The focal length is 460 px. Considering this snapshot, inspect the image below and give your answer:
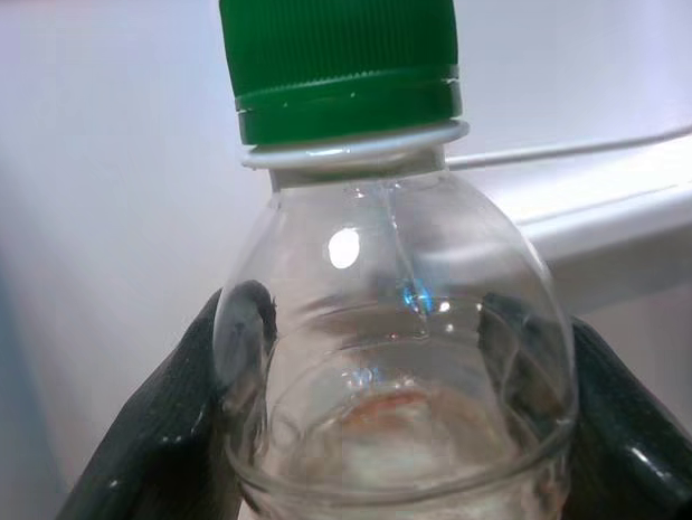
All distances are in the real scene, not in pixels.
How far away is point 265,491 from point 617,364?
5.8 cm

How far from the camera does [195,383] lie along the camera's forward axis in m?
0.07

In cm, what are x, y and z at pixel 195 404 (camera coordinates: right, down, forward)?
(-2.1, 2.0, 6.4)

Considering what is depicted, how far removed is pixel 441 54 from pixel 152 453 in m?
0.06

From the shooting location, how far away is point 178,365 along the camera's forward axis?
6.9cm

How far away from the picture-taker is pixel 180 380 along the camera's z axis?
0.220ft

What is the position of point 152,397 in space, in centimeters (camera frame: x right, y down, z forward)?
(-2.8, 2.0, 6.5)

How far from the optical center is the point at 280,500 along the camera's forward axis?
0.223ft

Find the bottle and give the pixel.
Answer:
[398, 374]

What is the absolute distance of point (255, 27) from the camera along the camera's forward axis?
0.195 ft

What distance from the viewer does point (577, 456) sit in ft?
0.22

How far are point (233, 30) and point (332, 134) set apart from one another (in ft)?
0.07

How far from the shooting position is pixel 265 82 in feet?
0.20

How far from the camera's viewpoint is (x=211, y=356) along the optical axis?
0.07 metres
